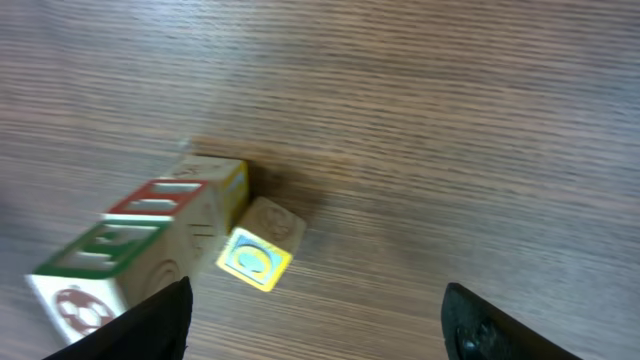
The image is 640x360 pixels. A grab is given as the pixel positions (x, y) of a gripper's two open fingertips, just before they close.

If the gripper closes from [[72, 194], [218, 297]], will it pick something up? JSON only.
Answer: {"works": true}

